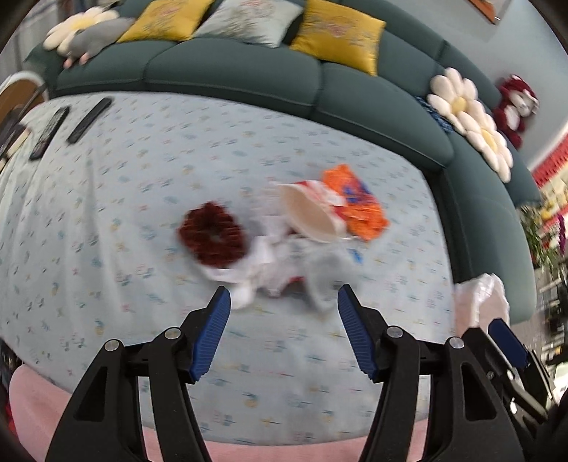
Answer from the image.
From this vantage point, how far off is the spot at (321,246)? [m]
0.251 metres.
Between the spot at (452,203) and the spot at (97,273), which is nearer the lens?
The spot at (97,273).
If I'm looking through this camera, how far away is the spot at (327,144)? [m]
0.417 metres.
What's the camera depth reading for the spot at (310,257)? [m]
0.245 metres.
